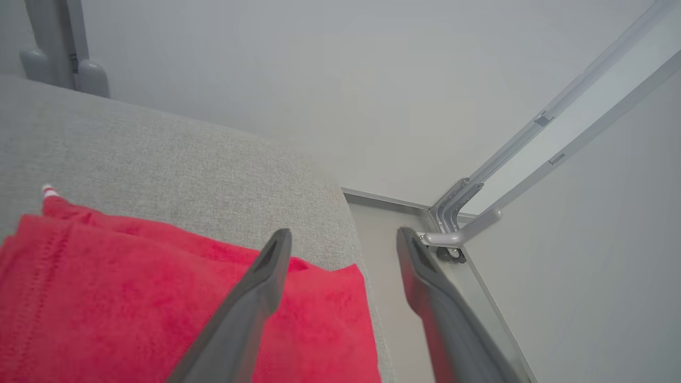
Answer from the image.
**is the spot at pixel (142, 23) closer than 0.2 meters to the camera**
No

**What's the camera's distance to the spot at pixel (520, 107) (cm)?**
59.7 centimeters

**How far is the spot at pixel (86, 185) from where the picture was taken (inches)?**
6.9 inches

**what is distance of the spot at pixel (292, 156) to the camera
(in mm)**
318 millimeters

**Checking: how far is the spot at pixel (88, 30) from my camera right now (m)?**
0.377 meters

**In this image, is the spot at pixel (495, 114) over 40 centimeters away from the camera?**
Yes

